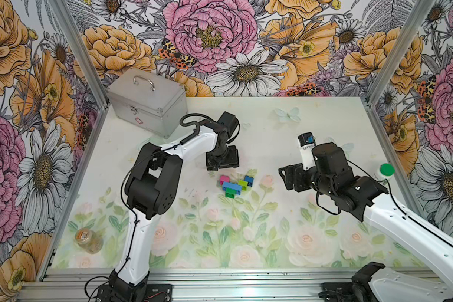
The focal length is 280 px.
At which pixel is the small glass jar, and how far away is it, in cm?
(87, 239), 77.1 cm
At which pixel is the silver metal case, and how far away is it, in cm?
(152, 101), 102.4 cm
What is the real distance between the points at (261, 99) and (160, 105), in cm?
46.9
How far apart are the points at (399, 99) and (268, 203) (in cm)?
65.9
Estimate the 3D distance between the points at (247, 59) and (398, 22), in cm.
55.3
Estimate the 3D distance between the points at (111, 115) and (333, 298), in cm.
100.7
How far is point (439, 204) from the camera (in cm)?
89.4
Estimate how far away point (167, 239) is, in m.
0.859
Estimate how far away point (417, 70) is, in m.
0.990
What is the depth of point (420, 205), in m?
0.979
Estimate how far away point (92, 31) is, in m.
1.020
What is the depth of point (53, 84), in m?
0.916
